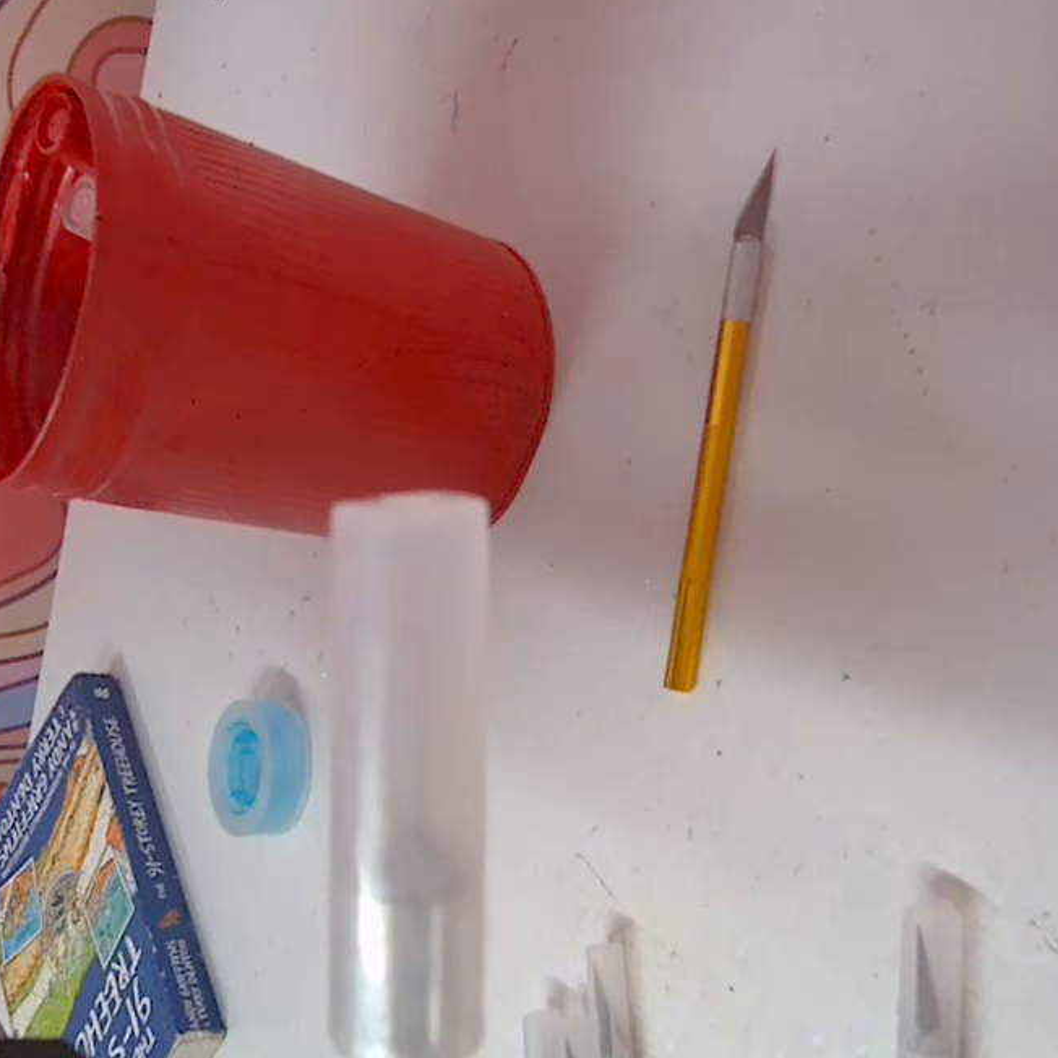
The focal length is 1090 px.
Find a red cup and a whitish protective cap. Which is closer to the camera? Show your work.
Red cup: pixel (242, 344), depth ≈ 28.2 cm
Whitish protective cap: pixel (404, 541), depth ≈ 9.0 cm
Compare the depths: 9.0 < 28.2
Answer: whitish protective cap
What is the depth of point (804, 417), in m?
0.280
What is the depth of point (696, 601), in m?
0.295
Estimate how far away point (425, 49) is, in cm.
42.6
